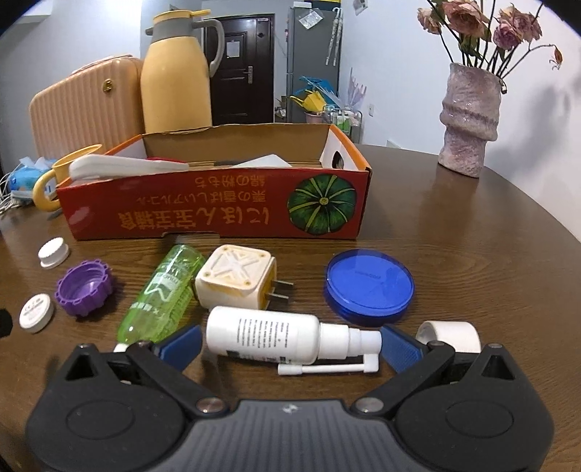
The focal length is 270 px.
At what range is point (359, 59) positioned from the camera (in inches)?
65.72

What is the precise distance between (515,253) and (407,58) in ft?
4.215

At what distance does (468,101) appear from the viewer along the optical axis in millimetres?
375

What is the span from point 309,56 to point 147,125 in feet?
8.826

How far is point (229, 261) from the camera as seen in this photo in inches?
6.80

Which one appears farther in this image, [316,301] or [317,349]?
[316,301]

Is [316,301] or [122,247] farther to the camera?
[122,247]

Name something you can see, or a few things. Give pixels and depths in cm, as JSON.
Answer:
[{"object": "white spray bottle", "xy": [263, 339], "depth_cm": 13.6}, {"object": "green bottle", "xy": [163, 294], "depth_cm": 15.2}, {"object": "plug adapter", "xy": [236, 281], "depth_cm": 15.9}, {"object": "white tape roll", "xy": [450, 336], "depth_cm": 11.2}]

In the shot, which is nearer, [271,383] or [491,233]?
[271,383]

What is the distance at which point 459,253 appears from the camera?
0.245 metres

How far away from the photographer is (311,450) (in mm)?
42

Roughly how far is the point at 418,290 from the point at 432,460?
184mm

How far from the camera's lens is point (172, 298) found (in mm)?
154

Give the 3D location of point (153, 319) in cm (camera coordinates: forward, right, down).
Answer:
(13.8, -7.9, 3.3)

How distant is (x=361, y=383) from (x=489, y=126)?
0.552m

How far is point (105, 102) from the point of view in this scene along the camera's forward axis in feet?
1.178

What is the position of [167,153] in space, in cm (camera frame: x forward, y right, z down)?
(40.3, -21.3, -18.7)

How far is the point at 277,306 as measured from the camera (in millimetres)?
184
